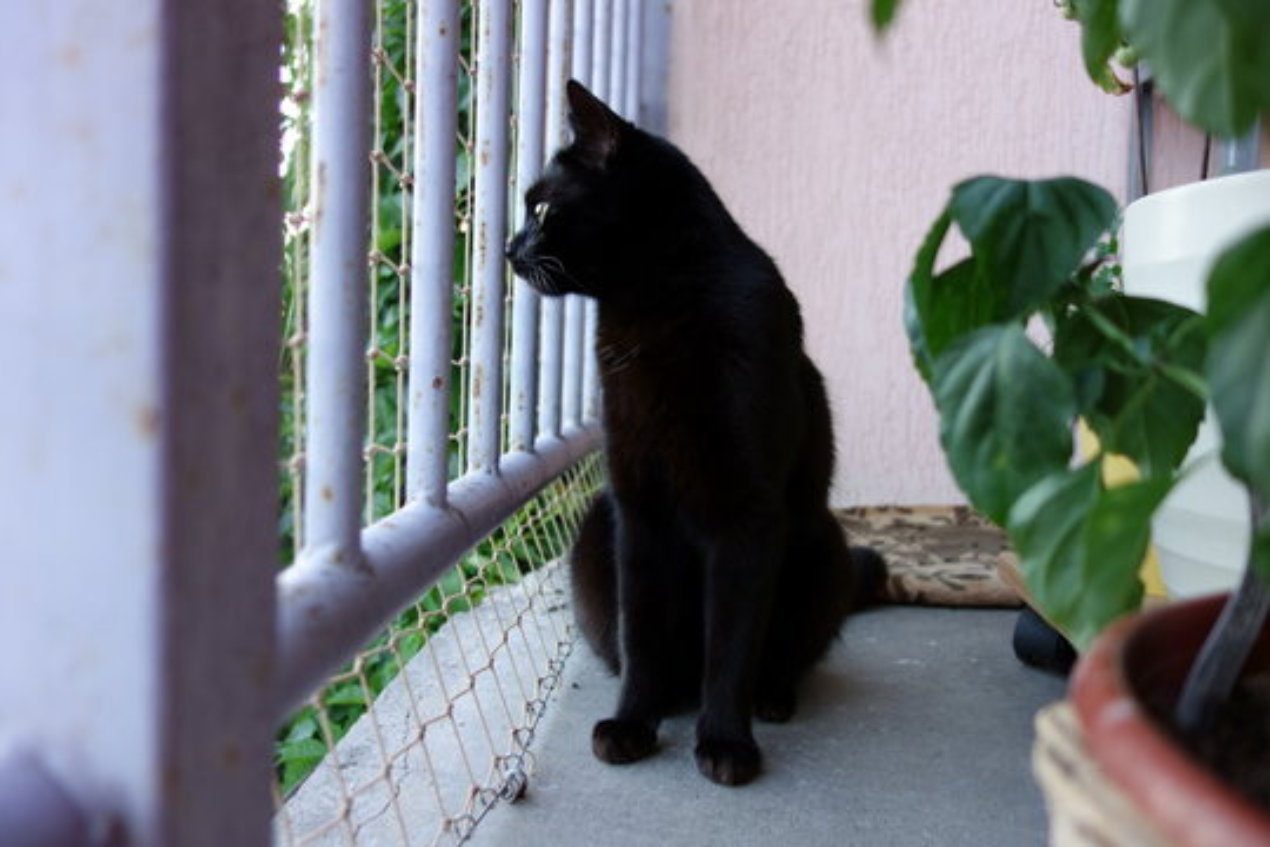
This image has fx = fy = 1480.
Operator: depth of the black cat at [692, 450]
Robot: ~34.1 in.
